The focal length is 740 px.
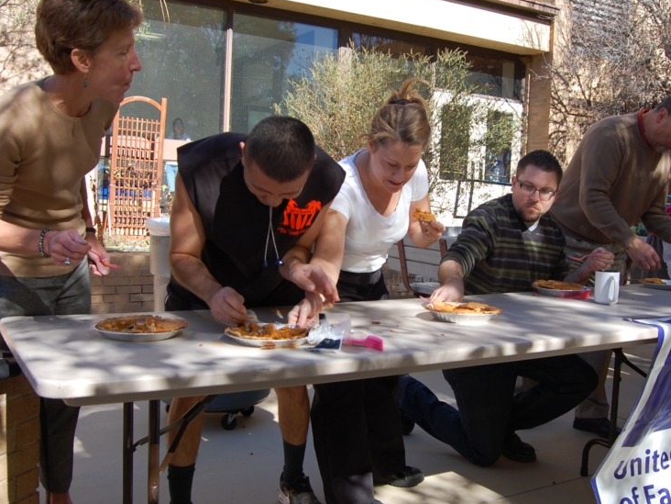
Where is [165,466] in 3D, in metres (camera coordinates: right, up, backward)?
(-0.53, -0.67, -2.32)

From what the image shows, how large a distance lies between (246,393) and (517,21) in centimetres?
1033

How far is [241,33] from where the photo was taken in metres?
10.3

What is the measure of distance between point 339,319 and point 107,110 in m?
1.15

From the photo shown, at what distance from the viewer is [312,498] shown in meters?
3.00

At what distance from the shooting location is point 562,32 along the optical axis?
1278 centimetres

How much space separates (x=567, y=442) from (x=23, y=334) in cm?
292

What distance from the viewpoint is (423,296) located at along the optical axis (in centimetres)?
357

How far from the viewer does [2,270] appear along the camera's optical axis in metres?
2.60

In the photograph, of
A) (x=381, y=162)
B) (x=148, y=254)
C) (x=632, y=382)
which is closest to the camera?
(x=381, y=162)

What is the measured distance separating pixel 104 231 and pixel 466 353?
7040 millimetres

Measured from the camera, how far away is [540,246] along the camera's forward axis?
11.7ft

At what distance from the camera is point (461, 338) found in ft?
7.96

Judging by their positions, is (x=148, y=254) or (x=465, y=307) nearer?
(x=465, y=307)

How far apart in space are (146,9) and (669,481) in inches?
341

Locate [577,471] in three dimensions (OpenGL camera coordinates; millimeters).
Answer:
(1196, -1085, -3565)

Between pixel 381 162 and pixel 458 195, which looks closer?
pixel 381 162

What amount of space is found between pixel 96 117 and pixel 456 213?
9414 mm

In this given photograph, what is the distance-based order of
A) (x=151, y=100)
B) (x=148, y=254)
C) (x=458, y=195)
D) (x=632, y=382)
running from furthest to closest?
(x=458, y=195)
(x=151, y=100)
(x=148, y=254)
(x=632, y=382)

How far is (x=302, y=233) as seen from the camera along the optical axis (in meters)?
2.80

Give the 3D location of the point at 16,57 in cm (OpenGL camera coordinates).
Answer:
(-372, 228, -890)

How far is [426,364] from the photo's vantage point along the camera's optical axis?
217 cm

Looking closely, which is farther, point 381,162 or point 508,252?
point 508,252
